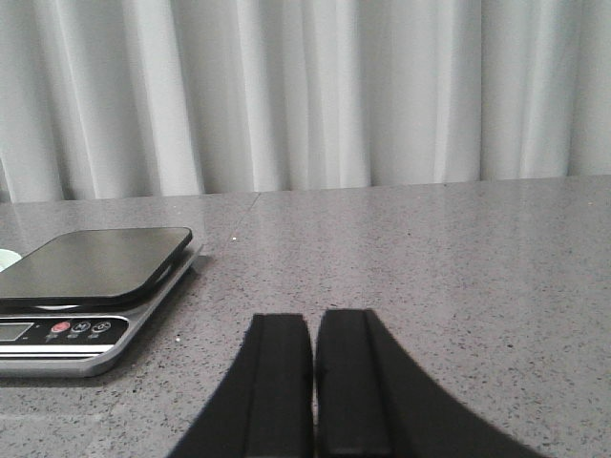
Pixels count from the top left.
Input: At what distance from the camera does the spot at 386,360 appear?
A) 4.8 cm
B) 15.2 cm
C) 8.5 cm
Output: C
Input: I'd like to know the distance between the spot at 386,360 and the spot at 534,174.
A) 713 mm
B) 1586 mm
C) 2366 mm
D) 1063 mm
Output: A
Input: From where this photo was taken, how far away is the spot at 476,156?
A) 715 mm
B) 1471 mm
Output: A
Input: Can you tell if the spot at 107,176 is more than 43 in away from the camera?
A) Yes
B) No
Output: B
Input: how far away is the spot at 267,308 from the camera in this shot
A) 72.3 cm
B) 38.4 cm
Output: B
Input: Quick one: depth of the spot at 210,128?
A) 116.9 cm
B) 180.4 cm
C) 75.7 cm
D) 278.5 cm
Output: C
